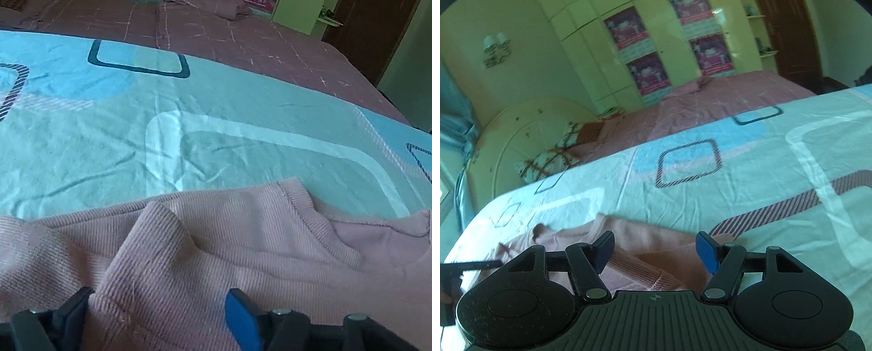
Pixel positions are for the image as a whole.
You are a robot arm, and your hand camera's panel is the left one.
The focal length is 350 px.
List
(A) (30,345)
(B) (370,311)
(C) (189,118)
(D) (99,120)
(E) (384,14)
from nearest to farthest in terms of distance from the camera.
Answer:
(A) (30,345) < (B) (370,311) < (D) (99,120) < (C) (189,118) < (E) (384,14)

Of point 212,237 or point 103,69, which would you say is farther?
point 103,69

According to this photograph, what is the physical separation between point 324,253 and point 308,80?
3.395 ft

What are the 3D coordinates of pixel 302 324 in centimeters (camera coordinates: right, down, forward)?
(2.6, 4.2, 9.1)

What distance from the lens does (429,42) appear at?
2670 mm

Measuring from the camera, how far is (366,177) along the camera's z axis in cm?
31.8

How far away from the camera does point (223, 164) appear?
25.2cm

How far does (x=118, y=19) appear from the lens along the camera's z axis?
1.257 metres

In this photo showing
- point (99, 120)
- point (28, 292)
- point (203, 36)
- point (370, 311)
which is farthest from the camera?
point (203, 36)

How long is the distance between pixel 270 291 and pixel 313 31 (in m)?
2.742

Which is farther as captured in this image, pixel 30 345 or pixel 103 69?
pixel 103 69

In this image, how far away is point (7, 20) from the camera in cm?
96.8

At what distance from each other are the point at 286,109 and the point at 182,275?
10.27 inches

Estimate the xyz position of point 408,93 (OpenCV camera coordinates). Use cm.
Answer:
(188.6, -83.2, 293.1)

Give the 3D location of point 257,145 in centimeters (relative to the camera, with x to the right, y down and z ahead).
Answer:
(3.5, -2.5, 28.7)

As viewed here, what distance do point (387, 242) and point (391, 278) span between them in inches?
1.39

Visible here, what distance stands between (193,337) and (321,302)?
0.082 m

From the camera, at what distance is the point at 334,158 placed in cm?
31.8

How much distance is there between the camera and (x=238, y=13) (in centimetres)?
156.8

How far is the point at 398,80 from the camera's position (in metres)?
3.075

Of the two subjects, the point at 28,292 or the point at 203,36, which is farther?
the point at 203,36

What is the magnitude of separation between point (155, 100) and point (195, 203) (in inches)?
4.89

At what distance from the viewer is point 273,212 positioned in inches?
8.59
